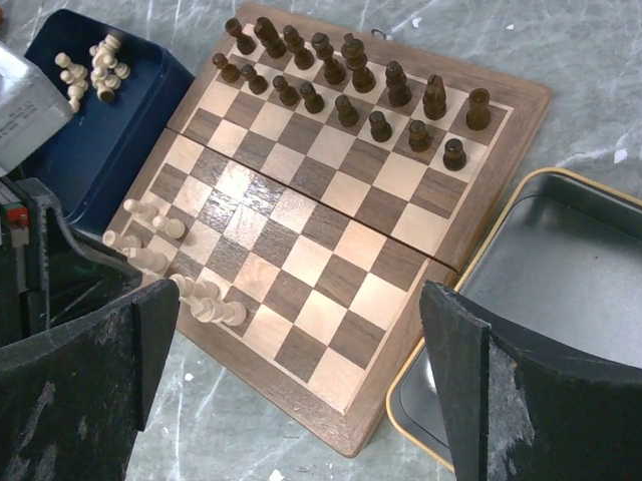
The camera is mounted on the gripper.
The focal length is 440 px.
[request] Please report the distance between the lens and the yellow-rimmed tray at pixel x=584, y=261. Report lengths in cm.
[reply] 28.6
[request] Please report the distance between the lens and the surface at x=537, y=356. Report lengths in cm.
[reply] 8.1
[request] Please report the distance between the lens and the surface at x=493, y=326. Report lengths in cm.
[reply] 9.9
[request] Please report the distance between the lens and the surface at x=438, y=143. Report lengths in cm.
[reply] 31.6
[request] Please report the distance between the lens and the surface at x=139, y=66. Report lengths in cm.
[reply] 46.5
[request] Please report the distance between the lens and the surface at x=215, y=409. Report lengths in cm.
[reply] 34.9
